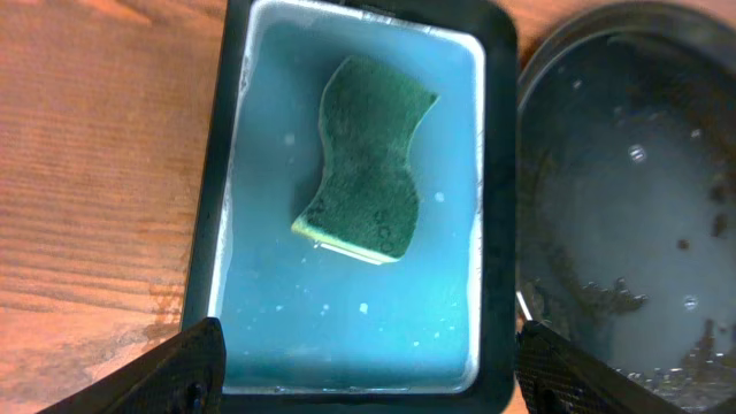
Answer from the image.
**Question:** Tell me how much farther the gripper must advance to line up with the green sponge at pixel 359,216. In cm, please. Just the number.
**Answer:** 12.3

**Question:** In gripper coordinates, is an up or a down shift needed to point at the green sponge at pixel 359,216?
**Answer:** down

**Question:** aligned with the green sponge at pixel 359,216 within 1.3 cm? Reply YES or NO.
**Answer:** NO

